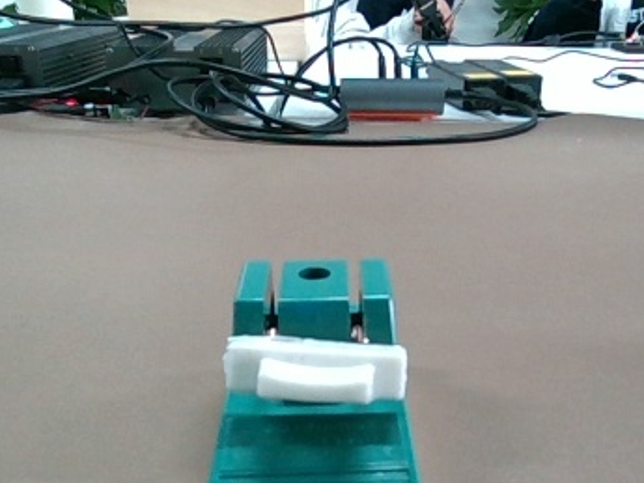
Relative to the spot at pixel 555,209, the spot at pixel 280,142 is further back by 153 mm.
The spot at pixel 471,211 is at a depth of 398 mm.
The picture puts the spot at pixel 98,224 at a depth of 386 mm.
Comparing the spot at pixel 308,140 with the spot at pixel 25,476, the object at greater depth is the spot at pixel 308,140.
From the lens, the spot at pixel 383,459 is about 149 mm away.
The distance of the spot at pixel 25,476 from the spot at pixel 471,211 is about 272 mm.
